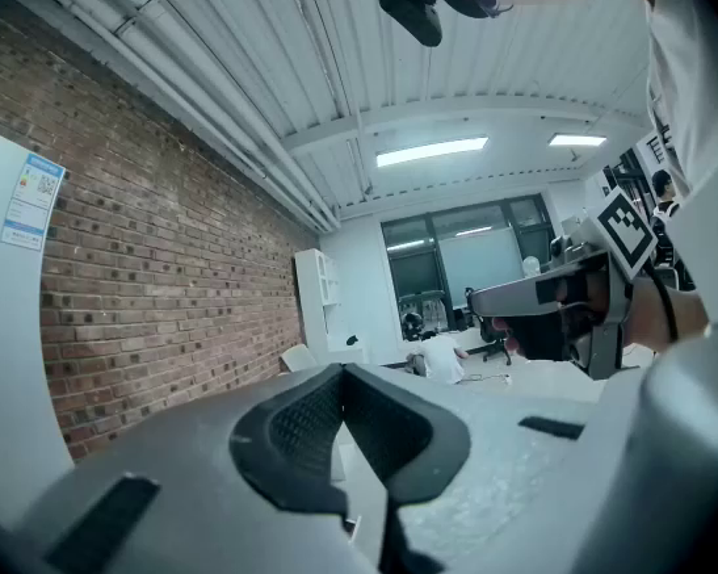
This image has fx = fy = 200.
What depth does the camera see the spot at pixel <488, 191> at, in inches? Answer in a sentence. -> The spot at pixel <488, 191> is at a depth of 125 inches.
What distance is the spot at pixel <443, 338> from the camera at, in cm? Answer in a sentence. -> The distance between the lens and the spot at pixel <443, 338> is 224 centimeters.
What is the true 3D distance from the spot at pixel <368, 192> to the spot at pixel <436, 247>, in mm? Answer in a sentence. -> The real-world distance between the spot at pixel <368, 192> and the spot at pixel <436, 247> is approximately 1892 millimeters.
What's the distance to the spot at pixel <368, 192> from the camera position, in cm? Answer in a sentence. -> From where the picture was taken, the spot at pixel <368, 192> is about 228 centimeters away.
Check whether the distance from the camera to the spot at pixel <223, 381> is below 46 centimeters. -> no
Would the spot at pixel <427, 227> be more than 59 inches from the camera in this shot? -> yes
